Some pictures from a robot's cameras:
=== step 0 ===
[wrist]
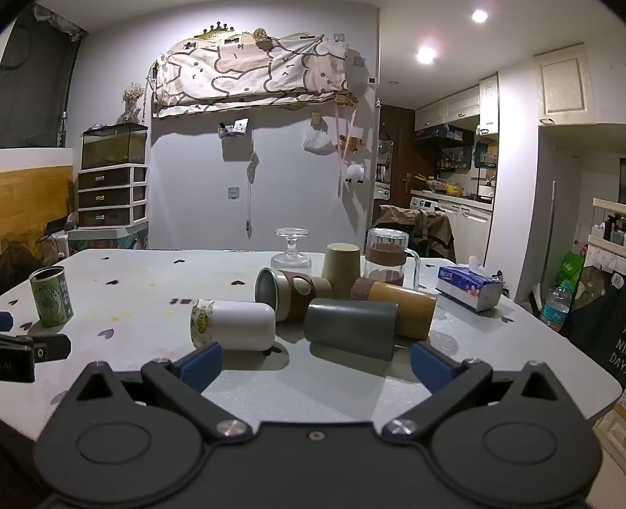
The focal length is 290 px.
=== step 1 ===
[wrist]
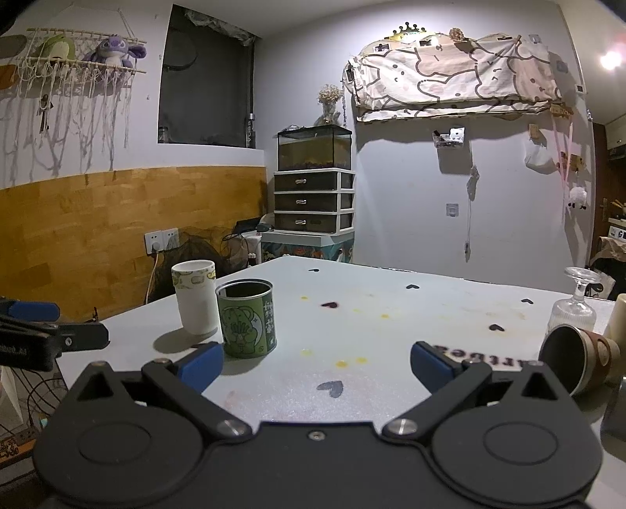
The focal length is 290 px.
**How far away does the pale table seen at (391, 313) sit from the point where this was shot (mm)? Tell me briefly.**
Approximately 470 mm.

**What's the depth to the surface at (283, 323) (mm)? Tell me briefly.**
Roughly 443 mm.

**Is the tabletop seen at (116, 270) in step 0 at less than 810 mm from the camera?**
Yes.

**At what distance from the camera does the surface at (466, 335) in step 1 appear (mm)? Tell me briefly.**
Looks like 384 mm.

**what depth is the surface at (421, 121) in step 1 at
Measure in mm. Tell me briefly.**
Roughly 1093 mm from the viewpoint.

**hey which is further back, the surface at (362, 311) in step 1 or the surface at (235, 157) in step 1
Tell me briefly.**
The surface at (235, 157) in step 1, by depth.

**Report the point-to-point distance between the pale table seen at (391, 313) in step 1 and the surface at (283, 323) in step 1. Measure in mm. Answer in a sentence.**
I'd say 178 mm.

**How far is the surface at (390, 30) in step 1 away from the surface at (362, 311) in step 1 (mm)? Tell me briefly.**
approx 1372 mm

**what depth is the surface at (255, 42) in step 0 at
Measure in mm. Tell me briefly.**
About 1054 mm from the camera.

